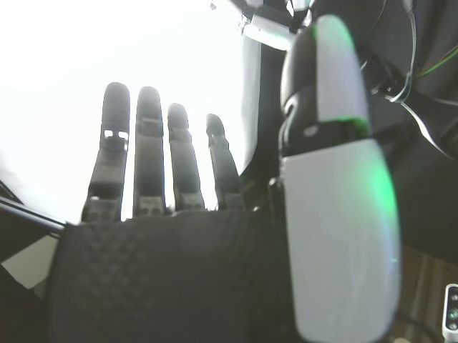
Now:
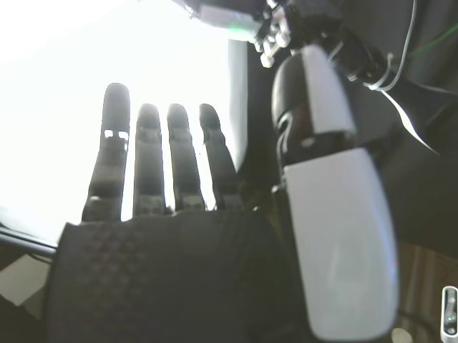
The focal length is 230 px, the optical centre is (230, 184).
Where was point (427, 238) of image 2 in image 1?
[436, 243]
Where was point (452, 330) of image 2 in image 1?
[454, 326]
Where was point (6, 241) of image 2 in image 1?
[24, 217]
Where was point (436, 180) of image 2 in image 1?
[447, 184]
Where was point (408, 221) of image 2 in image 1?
[417, 226]
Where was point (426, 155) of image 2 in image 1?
[438, 158]
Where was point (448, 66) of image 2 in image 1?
out of view
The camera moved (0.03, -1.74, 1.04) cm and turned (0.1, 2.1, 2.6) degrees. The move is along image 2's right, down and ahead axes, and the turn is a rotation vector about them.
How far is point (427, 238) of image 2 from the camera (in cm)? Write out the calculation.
Match in image 1: (436, 243)
Lens distortion: too large to triangulate
Depth ≈ 87.3 cm
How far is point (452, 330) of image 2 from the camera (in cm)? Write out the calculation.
Match in image 1: (454, 326)
Lens distortion: too large to triangulate
Depth ≈ 26.0 cm
